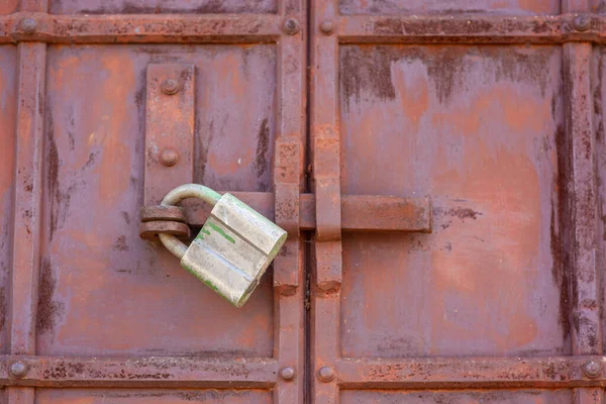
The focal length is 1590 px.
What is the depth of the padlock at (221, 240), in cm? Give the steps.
Opposite edges: (161, 200), (264, 271)
Actual size ≈ 9.8 cm
Size in pixels = √((264 - 161)² + (271 - 200)²) = 125 px
Distance from the camera = focal length · actual size / size in pixels = 1590 · 9.8 / 125 = 124.7 cm
